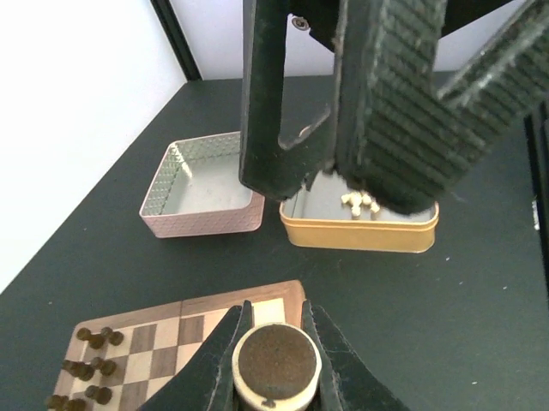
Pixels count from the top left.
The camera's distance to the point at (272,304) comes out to 37cm.
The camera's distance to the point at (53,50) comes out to 57cm.
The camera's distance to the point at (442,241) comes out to 40cm.
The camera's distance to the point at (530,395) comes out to 29cm.
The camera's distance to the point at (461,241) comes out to 39cm.
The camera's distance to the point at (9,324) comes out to 48cm.
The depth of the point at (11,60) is 52cm.
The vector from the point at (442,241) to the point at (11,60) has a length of 68cm.
